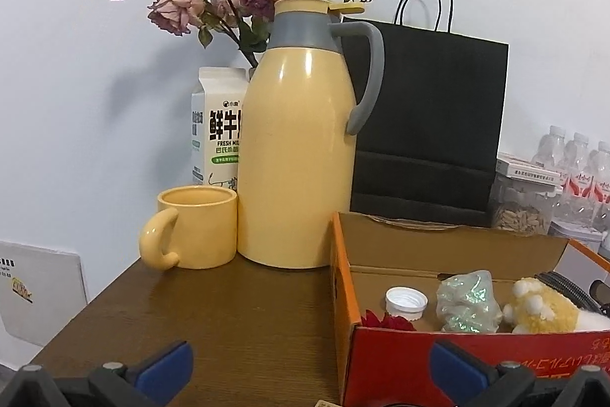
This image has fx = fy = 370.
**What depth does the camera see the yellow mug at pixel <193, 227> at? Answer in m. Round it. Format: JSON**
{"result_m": 0.39}

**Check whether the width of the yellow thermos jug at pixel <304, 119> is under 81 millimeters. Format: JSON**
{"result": false}

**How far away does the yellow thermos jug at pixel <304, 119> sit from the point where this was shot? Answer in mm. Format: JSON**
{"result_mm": 369}

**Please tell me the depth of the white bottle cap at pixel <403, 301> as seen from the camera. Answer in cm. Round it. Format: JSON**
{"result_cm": 34}

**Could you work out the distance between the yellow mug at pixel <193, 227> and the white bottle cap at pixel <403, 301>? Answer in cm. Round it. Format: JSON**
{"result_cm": 23}

